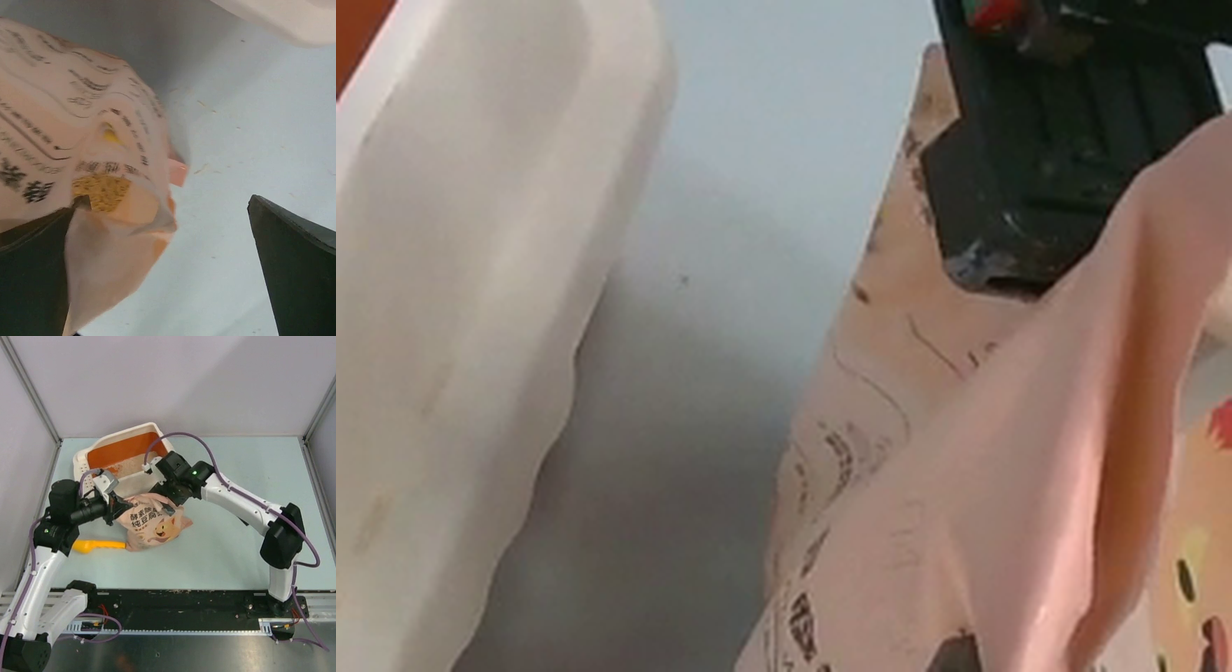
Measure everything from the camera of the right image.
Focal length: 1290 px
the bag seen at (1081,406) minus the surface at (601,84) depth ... -26 centimetres
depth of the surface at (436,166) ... 33 centimetres
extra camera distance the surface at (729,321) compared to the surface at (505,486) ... 14 centimetres
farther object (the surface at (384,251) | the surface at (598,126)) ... the surface at (598,126)
